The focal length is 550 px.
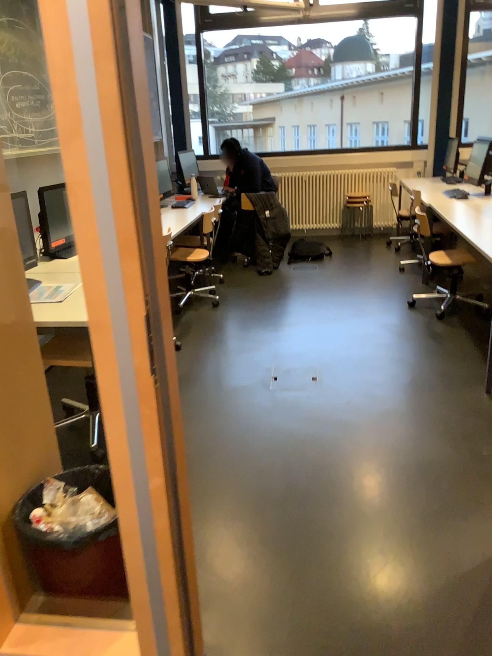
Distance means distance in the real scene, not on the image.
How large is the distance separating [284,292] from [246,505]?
2.89m

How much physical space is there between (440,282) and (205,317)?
1.88m

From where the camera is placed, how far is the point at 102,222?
1039 mm

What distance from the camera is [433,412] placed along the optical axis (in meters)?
2.81

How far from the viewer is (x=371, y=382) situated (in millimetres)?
3178

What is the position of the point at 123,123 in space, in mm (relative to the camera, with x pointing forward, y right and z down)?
(1004, -225, -364)

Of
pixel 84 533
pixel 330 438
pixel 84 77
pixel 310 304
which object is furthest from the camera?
pixel 310 304

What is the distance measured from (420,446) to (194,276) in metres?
2.80

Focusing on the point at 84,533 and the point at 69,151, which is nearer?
the point at 69,151

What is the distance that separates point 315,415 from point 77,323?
1288mm

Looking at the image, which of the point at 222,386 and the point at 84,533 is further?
the point at 222,386

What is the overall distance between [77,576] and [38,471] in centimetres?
36

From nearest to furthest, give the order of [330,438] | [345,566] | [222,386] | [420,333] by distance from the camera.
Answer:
[345,566]
[330,438]
[222,386]
[420,333]

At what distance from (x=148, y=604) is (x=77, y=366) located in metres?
1.15

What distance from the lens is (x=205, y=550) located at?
1.97 meters

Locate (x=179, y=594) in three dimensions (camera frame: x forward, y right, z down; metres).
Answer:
(1.45, -0.17, 0.73)

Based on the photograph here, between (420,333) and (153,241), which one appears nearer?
(153,241)

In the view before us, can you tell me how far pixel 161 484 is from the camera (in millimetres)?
1288

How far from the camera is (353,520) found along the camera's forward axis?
209 cm

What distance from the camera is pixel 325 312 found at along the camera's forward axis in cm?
433

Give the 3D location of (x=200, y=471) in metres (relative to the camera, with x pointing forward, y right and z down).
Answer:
(2.45, -0.20, 0.68)

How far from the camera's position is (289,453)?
2531mm

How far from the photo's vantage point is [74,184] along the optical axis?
1073 millimetres
